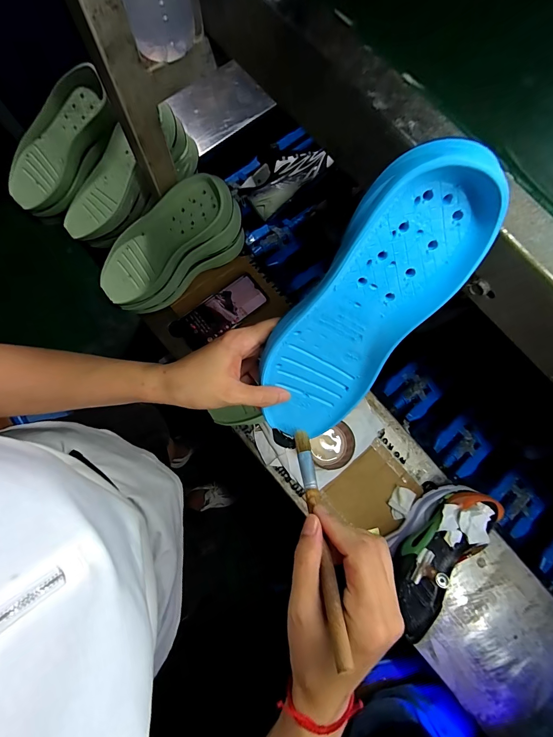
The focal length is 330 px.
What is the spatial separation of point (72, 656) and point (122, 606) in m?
0.031

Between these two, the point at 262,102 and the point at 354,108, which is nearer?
the point at 354,108

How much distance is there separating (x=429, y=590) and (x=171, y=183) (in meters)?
0.729

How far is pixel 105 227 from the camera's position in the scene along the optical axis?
0.553 meters

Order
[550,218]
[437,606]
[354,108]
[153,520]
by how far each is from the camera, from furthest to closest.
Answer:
[437,606], [153,520], [354,108], [550,218]

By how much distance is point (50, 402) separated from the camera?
29.8 centimetres

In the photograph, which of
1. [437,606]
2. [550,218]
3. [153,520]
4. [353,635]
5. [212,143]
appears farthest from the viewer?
[212,143]

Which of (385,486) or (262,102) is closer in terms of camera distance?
(385,486)

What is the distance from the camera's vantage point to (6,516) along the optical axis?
17.8 cm

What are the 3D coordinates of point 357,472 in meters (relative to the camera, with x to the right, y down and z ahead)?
(0.142, 0.183, 0.579)

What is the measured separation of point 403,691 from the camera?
0.696 metres

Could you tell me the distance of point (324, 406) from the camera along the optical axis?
0.317 m

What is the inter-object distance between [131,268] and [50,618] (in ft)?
1.619

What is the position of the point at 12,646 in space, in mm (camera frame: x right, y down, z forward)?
(-131, 138, 163)

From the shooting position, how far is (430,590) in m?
0.505

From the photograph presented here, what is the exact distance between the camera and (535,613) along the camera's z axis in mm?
557

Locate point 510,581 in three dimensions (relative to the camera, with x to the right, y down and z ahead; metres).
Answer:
(0.400, 0.364, 0.562)

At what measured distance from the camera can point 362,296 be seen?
0.797 ft

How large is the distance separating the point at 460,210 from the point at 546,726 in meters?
0.848

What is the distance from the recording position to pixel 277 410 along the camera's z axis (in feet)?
1.055

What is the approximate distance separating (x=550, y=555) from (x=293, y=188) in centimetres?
85.9

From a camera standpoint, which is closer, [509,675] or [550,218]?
[550,218]

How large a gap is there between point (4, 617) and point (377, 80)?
17.10 inches
